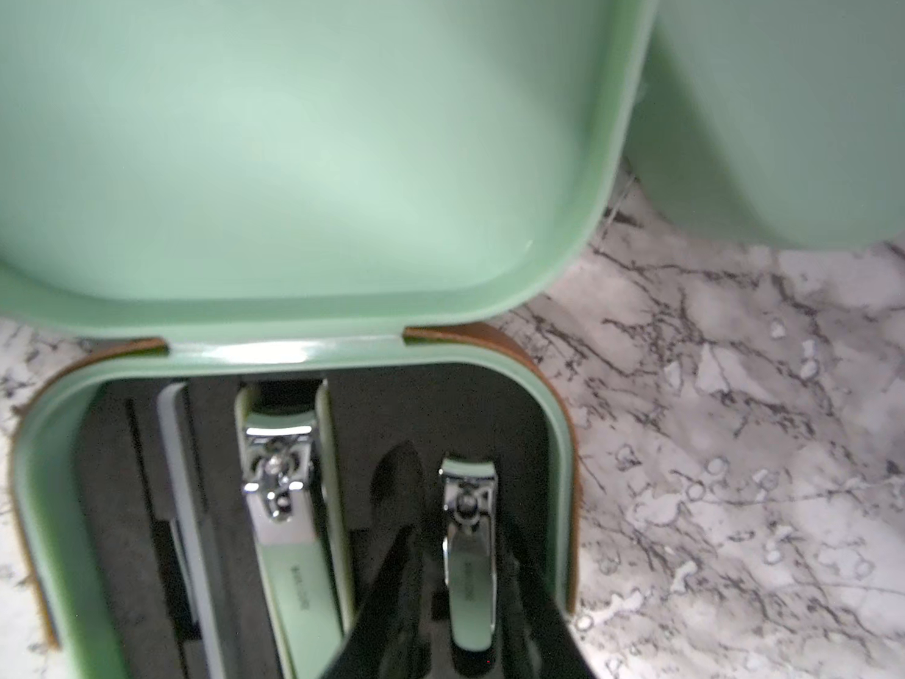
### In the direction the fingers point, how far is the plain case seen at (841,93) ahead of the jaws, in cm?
1.4 cm.

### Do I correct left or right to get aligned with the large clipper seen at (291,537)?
Left.

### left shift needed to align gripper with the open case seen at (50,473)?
Yes.

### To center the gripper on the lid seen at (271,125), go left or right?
Left.

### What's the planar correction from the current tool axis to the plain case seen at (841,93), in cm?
6.2 cm right, then 8.9 cm up.

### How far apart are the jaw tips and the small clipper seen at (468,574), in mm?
5 mm.

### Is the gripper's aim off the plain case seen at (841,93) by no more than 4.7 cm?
No.

